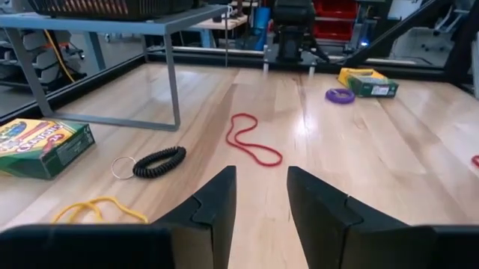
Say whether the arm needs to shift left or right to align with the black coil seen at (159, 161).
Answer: left
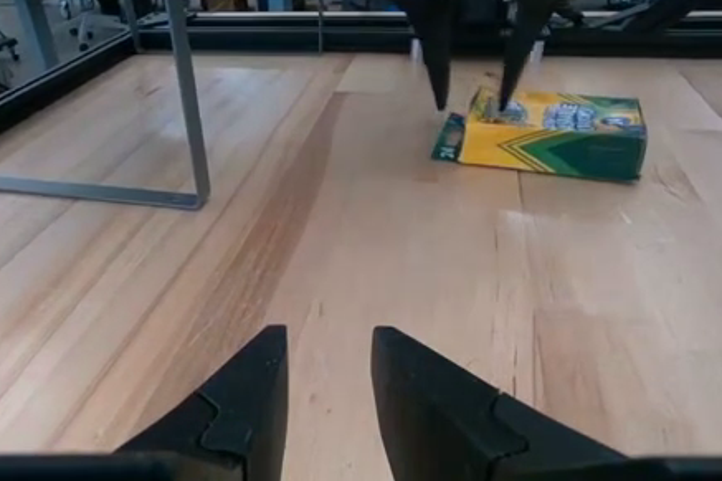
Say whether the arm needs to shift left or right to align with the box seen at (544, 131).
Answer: right
